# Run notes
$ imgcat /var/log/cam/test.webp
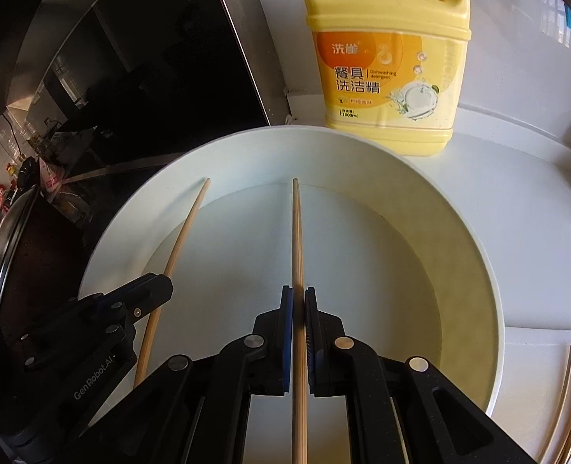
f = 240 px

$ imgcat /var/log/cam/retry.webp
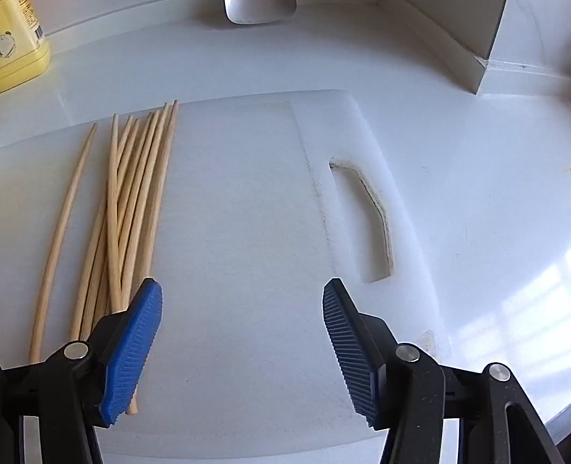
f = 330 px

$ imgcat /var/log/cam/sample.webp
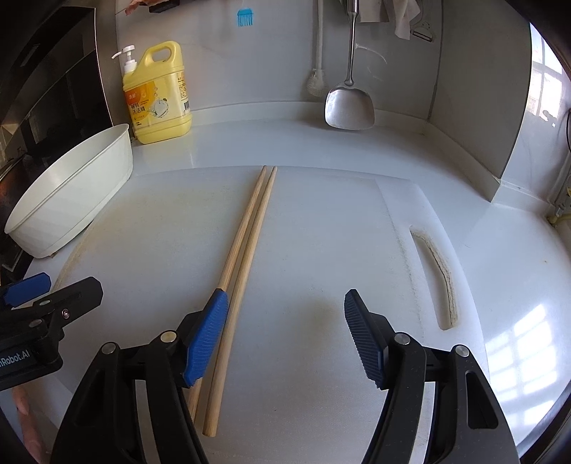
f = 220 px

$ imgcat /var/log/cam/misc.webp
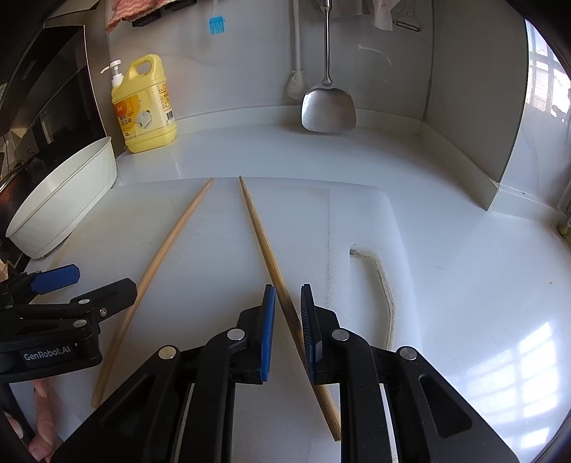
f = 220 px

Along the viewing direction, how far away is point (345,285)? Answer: approx. 0.136 m
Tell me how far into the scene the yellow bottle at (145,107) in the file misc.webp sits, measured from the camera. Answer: approx. 0.311 m
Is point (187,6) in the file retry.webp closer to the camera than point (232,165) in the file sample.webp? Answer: no
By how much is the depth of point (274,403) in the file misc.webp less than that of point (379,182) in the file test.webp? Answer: 0.064 m
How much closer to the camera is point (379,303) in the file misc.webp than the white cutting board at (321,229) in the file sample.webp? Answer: 0.046 m
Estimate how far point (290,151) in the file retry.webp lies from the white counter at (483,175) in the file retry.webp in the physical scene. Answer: approx. 0.170 m
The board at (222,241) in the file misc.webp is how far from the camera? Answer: approx. 0.165 m
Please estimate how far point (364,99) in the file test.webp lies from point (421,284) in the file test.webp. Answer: approx. 0.159 m
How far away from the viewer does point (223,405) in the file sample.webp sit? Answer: approx. 0.088 m
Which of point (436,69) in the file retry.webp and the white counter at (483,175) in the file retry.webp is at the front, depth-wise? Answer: the white counter at (483,175) in the file retry.webp
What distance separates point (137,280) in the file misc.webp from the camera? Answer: approx. 0.140 m
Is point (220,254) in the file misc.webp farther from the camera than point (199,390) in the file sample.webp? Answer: yes
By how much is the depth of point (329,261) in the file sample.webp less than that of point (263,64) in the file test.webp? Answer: 0.064 m
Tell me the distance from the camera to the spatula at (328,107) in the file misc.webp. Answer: approx. 0.311 m
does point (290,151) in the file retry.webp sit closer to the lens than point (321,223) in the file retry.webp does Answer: no
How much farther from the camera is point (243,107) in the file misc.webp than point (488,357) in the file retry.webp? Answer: 0.225 m
